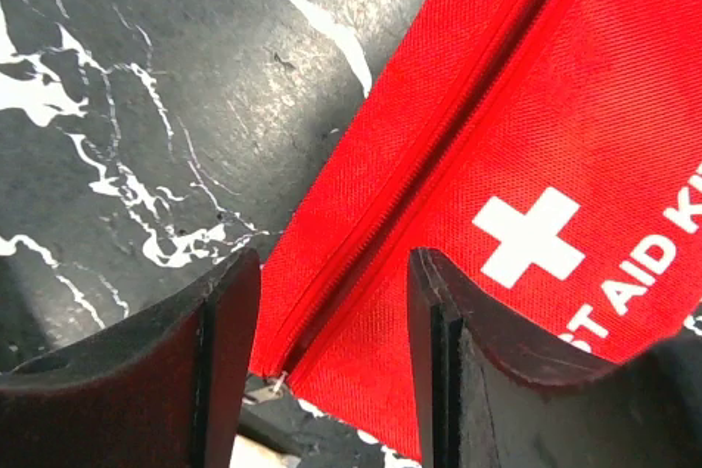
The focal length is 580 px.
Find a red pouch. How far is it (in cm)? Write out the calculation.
Location: (599, 129)
Opposite edges: (363, 106), (695, 306)
Apparent span = sqrt((695 - 363)^2 + (306 - 106)^2) = 388 px
Actual span: about 12.8 cm
Distance = focal length * actual span / apparent span = 580 * 12.8 / 388 = 19.1 cm
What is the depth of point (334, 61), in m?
0.196
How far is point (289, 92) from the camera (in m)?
0.199
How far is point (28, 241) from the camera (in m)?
0.212
